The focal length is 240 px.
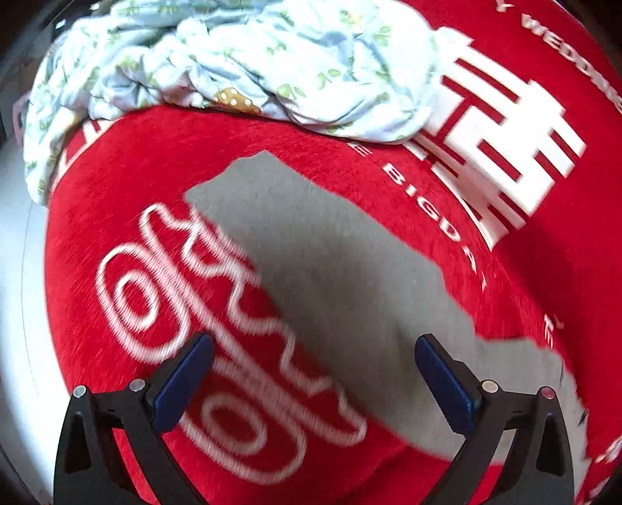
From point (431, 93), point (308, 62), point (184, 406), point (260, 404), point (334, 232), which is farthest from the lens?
point (431, 93)

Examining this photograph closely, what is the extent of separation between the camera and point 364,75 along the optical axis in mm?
200

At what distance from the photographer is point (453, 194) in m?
0.297

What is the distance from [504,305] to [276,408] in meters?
0.289

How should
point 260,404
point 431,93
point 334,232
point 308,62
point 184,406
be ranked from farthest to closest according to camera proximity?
1. point 431,93
2. point 308,62
3. point 334,232
4. point 260,404
5. point 184,406

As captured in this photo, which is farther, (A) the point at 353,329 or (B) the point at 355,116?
(B) the point at 355,116

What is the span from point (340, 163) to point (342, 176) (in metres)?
0.021

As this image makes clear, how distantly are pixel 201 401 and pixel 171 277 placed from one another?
62 mm

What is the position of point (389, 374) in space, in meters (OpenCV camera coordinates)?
(0.043, 0.062, 0.121)

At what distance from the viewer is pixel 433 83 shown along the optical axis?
0.705 feet

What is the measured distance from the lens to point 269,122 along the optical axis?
20.9cm

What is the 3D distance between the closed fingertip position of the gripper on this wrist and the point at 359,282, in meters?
0.038

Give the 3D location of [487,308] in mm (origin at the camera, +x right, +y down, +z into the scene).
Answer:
(186, 46, 205)

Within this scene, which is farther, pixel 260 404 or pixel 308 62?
pixel 308 62

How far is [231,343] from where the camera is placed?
10.2cm

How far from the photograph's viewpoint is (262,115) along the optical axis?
0.677ft

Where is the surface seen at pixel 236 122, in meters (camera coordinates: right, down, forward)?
(-0.075, -0.139, 0.194)

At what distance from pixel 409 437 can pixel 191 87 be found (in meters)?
0.348

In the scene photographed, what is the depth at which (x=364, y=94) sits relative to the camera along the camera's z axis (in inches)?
8.15

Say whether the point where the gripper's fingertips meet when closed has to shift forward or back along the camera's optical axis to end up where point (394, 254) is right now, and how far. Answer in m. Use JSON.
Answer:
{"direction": "forward", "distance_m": 0.032}

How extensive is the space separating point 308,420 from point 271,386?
2.5cm

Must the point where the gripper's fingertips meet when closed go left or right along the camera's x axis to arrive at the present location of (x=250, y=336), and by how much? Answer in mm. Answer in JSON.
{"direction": "left", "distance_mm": 29}

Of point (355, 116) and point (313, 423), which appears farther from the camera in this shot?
point (355, 116)

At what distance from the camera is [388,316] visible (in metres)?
0.138

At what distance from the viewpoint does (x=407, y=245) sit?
17.3 centimetres

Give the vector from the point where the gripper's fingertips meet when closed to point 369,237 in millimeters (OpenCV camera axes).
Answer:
(38, -54, 30)

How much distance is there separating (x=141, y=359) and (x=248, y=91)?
24.1 cm
